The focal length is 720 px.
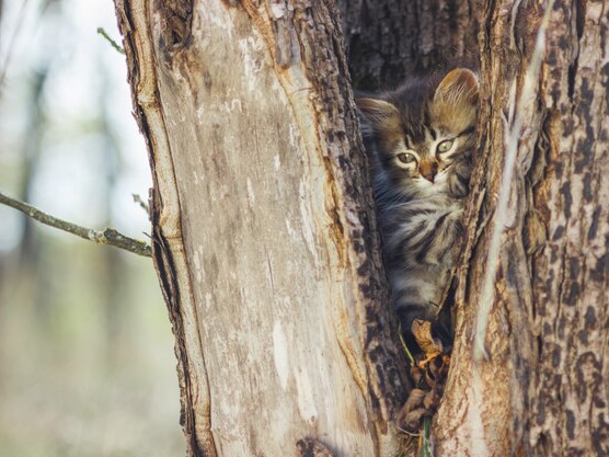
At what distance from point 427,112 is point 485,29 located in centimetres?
102

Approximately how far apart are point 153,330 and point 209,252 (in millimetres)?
11386

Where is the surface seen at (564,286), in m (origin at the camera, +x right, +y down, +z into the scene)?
(0.54, 0.12, 1.50)

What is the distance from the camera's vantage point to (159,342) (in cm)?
1245

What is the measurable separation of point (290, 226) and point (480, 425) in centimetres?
62

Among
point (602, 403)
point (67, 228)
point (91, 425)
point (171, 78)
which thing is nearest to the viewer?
point (602, 403)

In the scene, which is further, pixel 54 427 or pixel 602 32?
pixel 54 427

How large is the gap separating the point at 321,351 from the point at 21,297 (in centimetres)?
696

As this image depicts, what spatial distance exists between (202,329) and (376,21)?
1514 millimetres

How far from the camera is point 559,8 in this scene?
4.89ft

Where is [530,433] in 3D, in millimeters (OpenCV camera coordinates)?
(478, 433, 1524)

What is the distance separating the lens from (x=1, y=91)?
2.20m

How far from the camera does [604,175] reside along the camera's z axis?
4.82 feet

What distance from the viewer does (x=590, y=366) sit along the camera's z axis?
147cm

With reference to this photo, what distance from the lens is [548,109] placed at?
1.51 meters

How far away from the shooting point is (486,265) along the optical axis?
1588 mm

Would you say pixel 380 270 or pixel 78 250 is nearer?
pixel 380 270

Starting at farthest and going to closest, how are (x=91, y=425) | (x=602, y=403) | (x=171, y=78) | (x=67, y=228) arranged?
1. (x=91, y=425)
2. (x=67, y=228)
3. (x=171, y=78)
4. (x=602, y=403)

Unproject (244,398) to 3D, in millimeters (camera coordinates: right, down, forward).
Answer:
(-145, 414, 1761)

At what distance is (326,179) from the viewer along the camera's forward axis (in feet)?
5.63

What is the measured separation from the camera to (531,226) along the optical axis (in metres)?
1.54

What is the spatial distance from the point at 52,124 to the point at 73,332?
4934 millimetres

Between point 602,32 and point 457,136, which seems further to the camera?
point 457,136
